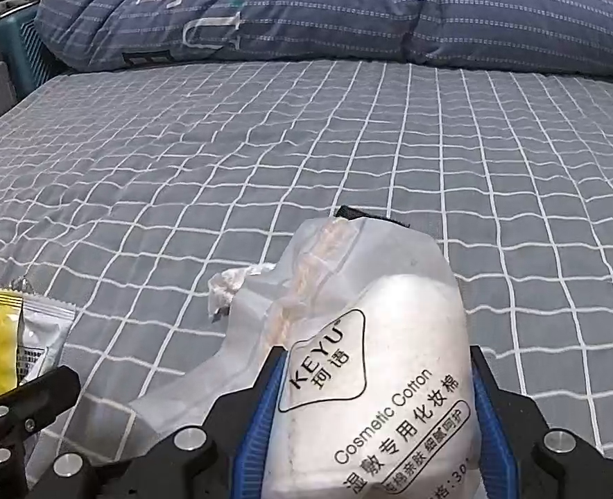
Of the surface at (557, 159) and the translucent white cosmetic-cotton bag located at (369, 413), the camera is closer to the translucent white cosmetic-cotton bag located at (369, 413).
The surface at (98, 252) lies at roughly 374 millimetres from the camera.
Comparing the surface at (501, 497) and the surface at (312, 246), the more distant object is the surface at (312, 246).
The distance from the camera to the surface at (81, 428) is 233 millimetres.
